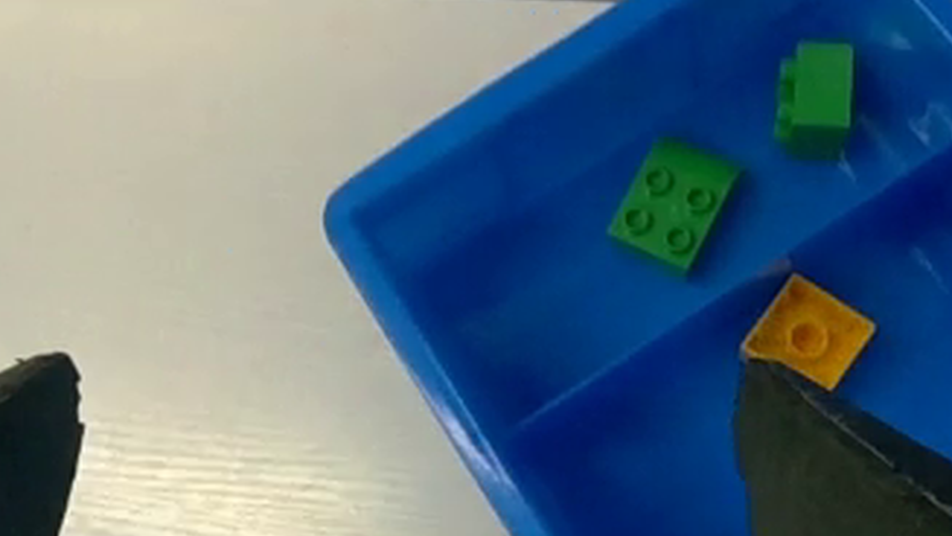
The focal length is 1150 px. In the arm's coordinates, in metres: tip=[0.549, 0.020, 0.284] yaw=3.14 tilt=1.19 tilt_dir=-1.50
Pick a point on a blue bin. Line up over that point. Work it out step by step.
Blue bin: pixel (580, 50)
Where the gripper would land: (550, 507)
Offset right in the picture ≈ 0.013 m
Offset up in the picture ≈ 0.141 m
Picture right, in the arm's axes = (cos(yaw), sin(yaw)) = (cos(3.14), sin(3.14)) = (-1.000, 0.002)
Picture up, in the arm's axes = (-sin(yaw), cos(yaw)) = (-0.002, -1.000)
Move = offset right · picture right + offset up · picture up = 0.013 · (-1.000, 0.002) + 0.141 · (-0.002, -1.000) = (-0.013, -0.141) m
Target = tip + move = (0.549, 0.020) + (-0.013, -0.141) = (0.536, -0.121) m
Length of the move = √((-0.013)² + (-0.141)²) = 0.142 m
Lined up before the move (within 0.02 m)? 0.142 ≥ 0.02, so no
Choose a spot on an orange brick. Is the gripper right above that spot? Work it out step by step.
Orange brick: pixel (807, 330)
Where the gripper would land: (550, 507)
Offset right in the picture ≈ 0.081 m
Offset up in the picture ≈ 0.061 m
Picture right, in the arm's axes = (cos(yaw), sin(yaw)) = (cos(3.14), sin(3.14)) = (-1.000, 0.002)
Picture up, in the arm's axes = (-sin(yaw), cos(yaw)) = (-0.002, -1.000)
Move = offset right · picture right + offset up · picture up = 0.081 · (-1.000, 0.002) + 0.061 · (-0.002, -1.000) = (-0.081, -0.061) m
Target = tip + move = (0.549, 0.020) + (-0.081, -0.061) = (0.468, -0.041) m
Length of the move = √((-0.081)² + (-0.061)²) = 0.101 m
Lined up (within 0.02 m)? 0.101 ≥ 0.02, so no
